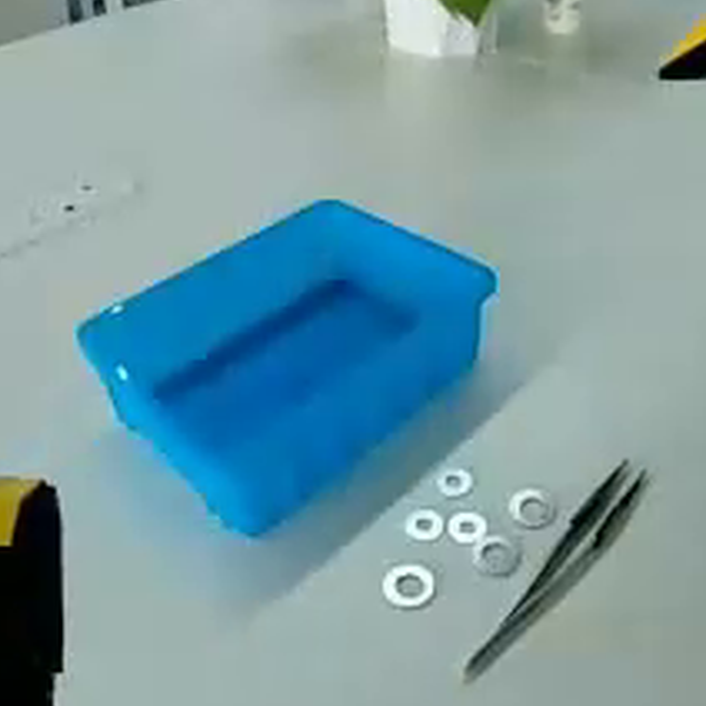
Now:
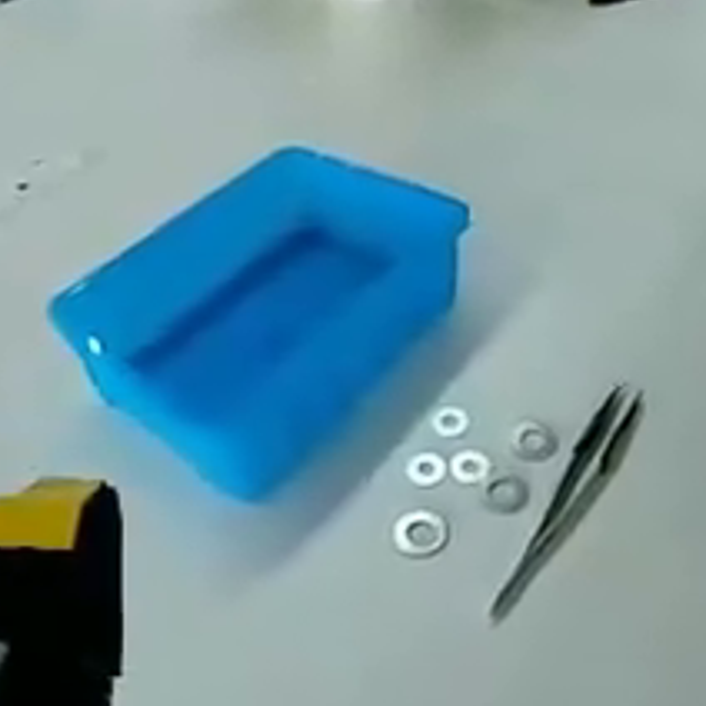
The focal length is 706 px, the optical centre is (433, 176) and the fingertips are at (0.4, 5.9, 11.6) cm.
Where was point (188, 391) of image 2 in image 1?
[204, 424]
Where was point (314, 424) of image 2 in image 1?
[322, 469]
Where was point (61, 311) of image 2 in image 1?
[91, 335]
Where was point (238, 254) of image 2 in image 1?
[268, 298]
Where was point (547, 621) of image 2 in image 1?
[532, 680]
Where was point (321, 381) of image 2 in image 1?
[333, 428]
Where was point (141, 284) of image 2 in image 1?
[172, 318]
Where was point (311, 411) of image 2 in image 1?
[320, 456]
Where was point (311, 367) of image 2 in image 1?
[326, 414]
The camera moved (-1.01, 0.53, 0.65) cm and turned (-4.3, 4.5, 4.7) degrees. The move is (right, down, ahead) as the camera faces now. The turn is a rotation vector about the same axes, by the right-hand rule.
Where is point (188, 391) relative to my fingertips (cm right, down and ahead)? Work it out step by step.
Match in image 1: (204, 424)
Lens distortion: too large to triangulate
Estimated depth ≈ 29.6 cm
Right of the camera ≈ -11.1 cm
Down from the camera ≈ 9.8 cm
Offset = (right, down, depth) - fingertips = (-11.1, 9.8, 29.6) - (0.4, 5.9, 11.6) = (-11.5, 3.9, 18.0) cm
If I closed now, would that point be between the fingertips? no
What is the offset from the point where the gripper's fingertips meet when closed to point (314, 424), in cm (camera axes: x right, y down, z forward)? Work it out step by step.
Match in image 1: (322, 469)
Lens distortion: significant, but it mostly cancels in the depth
With the camera's turn undone = (322, 469) rotated by (4.3, -4.5, -4.7) degrees = (290, 422)
Shift in x = 290 - 314 = -24 px
Pixels from centre = 290 - 433 = -143 px
Depth = (focal length * move right - pixels from centre * move ahead) / shift = (706 * (-1.01) - (-143) * 0.65) / (-24) = (-713.06 - (-92.95)) / (-24) = -620.11 / (-24) = 25.8 cm
Right of the camera ≈ -4.6 cm
Down from the camera ≈ 9.6 cm
Offset = (right, down, depth) - fingertips = (-4.6, 9.6, 25.8) - (0.4, 5.9, 11.6) = (-5.0, 3.7, 14.2) cm
If I closed now, would that point be between the fingertips? no
